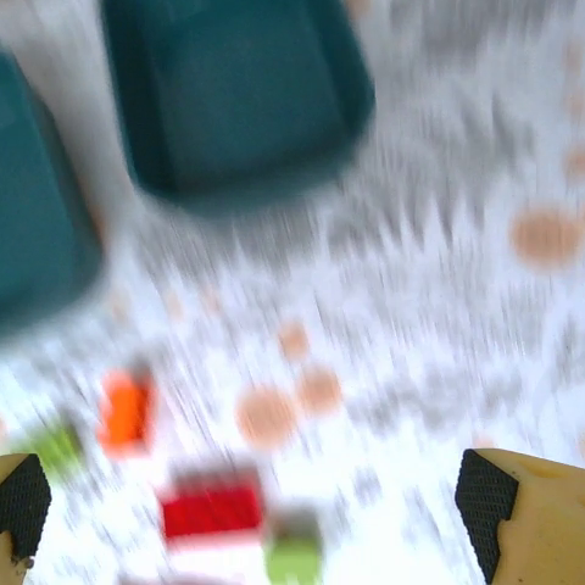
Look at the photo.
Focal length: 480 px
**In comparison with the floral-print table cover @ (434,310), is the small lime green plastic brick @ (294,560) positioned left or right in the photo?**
Left.

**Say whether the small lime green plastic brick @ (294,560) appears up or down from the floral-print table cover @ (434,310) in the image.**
Down.

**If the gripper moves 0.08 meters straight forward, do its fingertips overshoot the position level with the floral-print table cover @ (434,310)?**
No.

